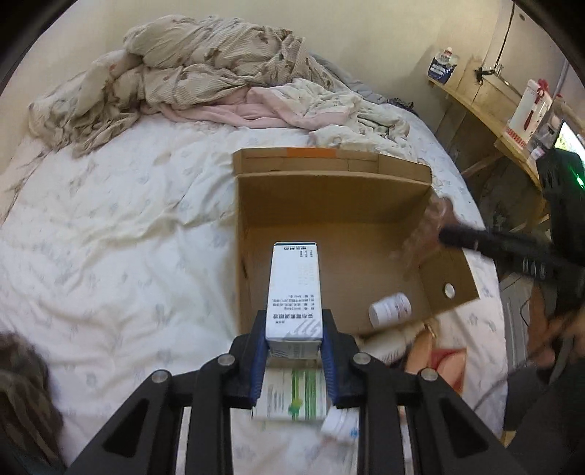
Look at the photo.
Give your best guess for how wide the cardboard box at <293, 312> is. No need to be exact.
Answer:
Roughly 3 centimeters.
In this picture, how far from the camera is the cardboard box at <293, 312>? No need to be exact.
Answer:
Roughly 11 centimeters from the viewpoint.
